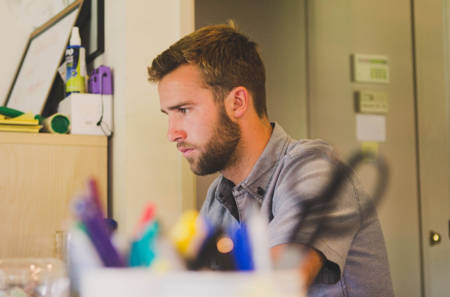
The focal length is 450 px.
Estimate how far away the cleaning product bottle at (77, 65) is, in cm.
158.0
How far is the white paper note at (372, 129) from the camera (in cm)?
194.8
